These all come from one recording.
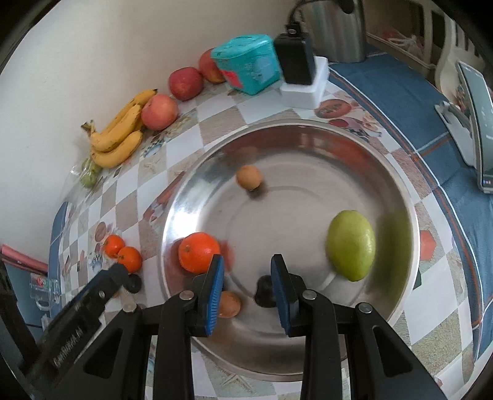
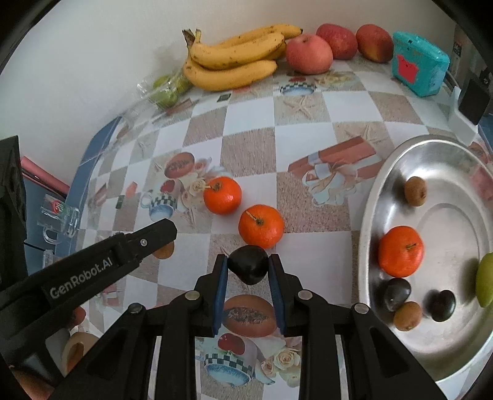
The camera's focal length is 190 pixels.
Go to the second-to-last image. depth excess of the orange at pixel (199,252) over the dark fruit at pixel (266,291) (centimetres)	2.3
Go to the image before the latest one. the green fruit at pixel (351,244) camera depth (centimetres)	11.3
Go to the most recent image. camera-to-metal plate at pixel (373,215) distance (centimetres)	11.0
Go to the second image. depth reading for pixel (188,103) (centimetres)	29.7
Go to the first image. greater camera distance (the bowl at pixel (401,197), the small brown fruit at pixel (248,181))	small brown fruit
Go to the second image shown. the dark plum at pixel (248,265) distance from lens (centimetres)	11.5
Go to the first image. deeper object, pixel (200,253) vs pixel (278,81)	pixel (278,81)
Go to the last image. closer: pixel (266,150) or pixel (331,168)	pixel (331,168)
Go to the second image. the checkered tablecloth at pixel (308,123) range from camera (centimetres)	18.8
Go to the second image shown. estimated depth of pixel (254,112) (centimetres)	22.0
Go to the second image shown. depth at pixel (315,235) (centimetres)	15.1
